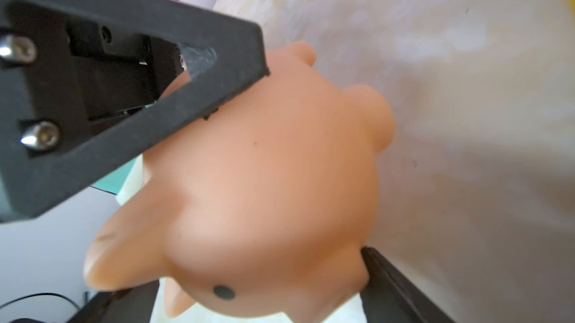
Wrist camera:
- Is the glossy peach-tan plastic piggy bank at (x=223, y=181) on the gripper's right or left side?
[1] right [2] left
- [2]
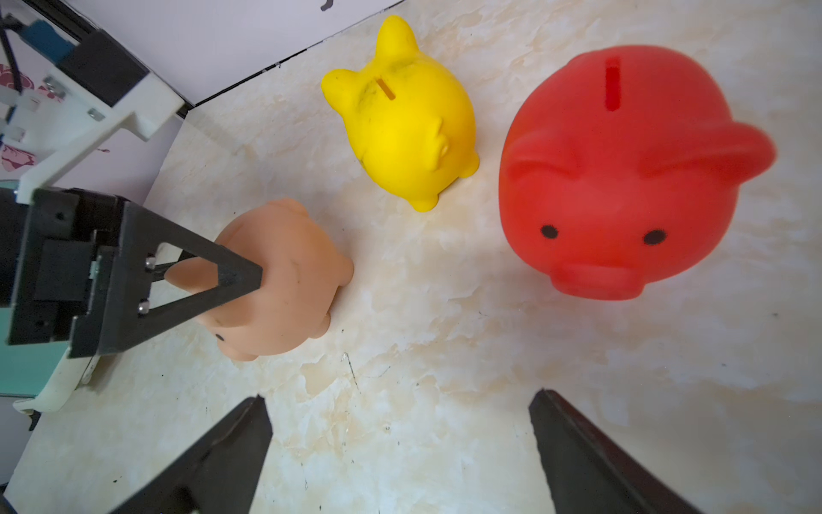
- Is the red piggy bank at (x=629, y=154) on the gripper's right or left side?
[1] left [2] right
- [2]
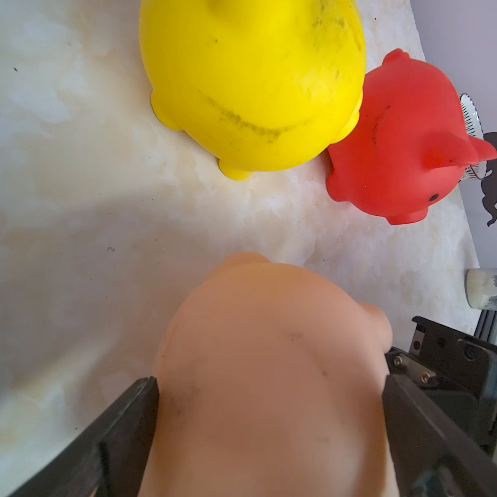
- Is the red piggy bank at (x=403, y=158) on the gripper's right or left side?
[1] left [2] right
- [2]
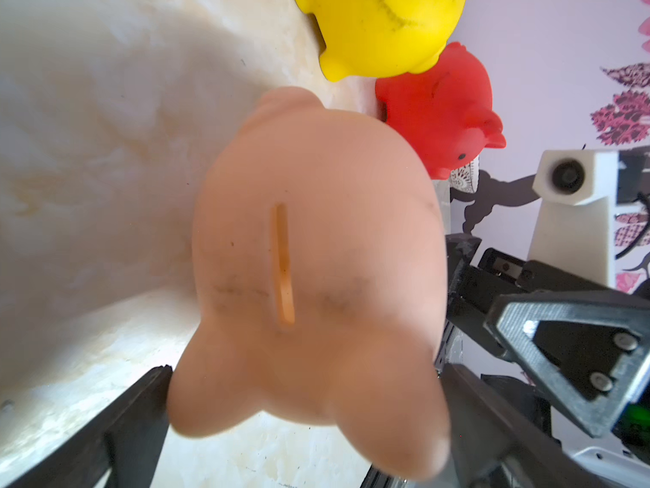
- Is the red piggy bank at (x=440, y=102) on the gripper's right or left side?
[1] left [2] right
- [2]
